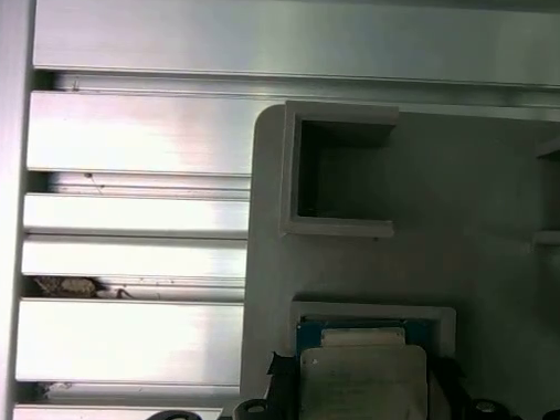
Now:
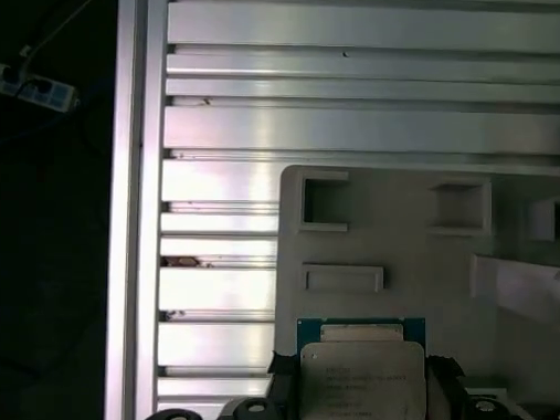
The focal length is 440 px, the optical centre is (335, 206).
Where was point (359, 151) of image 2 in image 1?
[406, 85]
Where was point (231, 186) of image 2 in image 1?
[165, 144]
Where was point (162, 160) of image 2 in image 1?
[31, 94]
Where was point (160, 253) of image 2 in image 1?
[23, 270]
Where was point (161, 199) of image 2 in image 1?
[27, 168]
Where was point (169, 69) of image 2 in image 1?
out of view
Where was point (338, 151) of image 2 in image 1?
[367, 84]
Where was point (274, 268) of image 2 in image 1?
[239, 300]
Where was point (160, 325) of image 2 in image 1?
[21, 408]
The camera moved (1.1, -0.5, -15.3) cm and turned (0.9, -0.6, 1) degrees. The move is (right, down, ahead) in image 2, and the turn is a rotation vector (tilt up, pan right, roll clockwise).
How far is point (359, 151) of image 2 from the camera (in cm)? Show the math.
Match in image 1: (406, 85)
Lens distortion: small
Corrected for the turn = (406, 85) rotated by (-0.9, 0.6, -1) degrees = (408, 91)
Disparity in y = 91 - 151 = -60 px
Pixels from centre = 91 - 206 = -115 px
Depth = (focal length * move down - pixels from centre * move ahead) / disparity = (440 * (-0.5) - (-115) * (-15.3)) / (-60) = (-220 - 1759.5) / (-60) = -1979.5 / (-60) = 33.0 cm
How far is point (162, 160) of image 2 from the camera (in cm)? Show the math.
Match in image 1: (31, 94)
Lens distortion: small
Corrected for the turn = (31, 94) rotated by (-0.9, 0.6, -1) degrees = (37, 107)
Disparity in x = 37 - 162 = -125 px
Pixels from centre = 37 - 335 = -298 px
Depth = (focal length * move right - pixels from centre * move ahead) / disparity = (440 * 1.1 - (-298) * (-15.3)) / (-125) = (484 - 4559.4) / (-125) = -4075.4 / (-125) = 32.6 cm
